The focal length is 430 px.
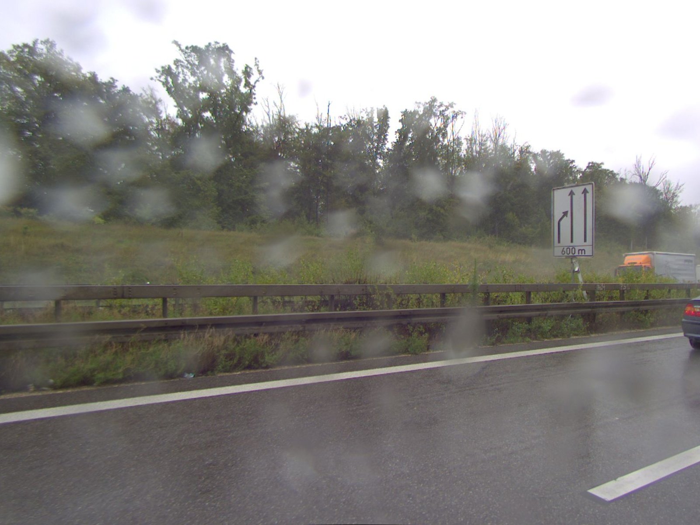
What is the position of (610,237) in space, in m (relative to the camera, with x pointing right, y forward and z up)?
(7.21, 11.77, 0.67)

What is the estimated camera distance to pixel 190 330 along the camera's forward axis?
20.5 feet

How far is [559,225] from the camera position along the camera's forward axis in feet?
41.1

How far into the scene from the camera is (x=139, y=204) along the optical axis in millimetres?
36338

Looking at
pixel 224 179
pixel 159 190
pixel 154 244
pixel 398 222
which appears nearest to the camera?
pixel 154 244

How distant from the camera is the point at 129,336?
19.4ft

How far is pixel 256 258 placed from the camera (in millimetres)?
33895

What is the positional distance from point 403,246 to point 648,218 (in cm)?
3333

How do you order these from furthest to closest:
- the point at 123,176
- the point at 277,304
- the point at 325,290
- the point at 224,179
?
the point at 224,179 → the point at 123,176 → the point at 277,304 → the point at 325,290

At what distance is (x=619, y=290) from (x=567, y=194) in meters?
2.94

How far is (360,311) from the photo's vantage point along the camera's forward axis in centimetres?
768

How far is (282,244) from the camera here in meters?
37.4

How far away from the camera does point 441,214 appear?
207 feet

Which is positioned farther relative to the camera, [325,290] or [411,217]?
[411,217]

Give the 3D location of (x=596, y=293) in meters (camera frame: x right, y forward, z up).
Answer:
(8.00, 13.76, -0.96)

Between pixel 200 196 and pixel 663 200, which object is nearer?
pixel 663 200

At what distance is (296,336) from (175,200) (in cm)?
4498

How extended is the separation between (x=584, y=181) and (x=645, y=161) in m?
1.47

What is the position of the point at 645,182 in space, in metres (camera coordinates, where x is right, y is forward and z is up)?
(7.78, 11.18, 2.02)

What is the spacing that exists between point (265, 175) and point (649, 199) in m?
54.5

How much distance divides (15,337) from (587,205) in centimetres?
1279

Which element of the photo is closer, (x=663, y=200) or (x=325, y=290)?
(x=325, y=290)

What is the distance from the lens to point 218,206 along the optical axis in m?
46.1
